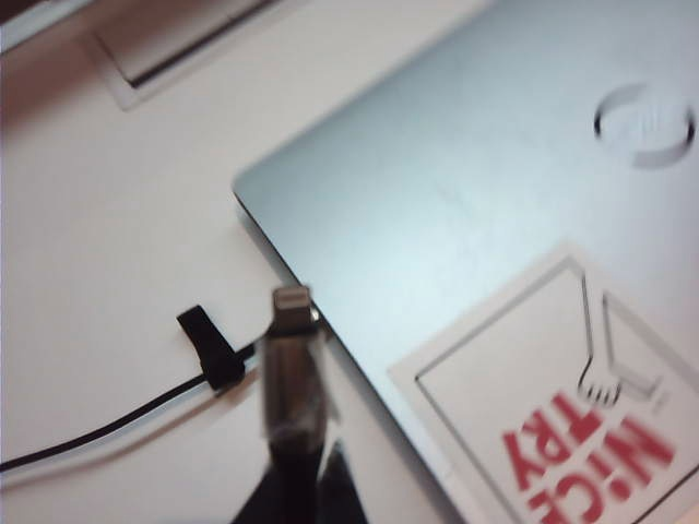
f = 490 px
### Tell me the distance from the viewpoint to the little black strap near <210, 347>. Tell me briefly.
Roughly 23 cm from the viewpoint.

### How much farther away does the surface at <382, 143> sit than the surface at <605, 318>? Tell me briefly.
6 cm behind.

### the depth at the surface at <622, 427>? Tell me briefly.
Maybe 17 cm.

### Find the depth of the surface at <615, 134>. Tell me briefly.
22 cm.

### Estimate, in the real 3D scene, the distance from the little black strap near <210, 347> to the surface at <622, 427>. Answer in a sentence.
I'd say 17 cm.

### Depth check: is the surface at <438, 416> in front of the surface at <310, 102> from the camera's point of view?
yep

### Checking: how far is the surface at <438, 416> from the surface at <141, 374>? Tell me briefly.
Straight line: 14 cm.

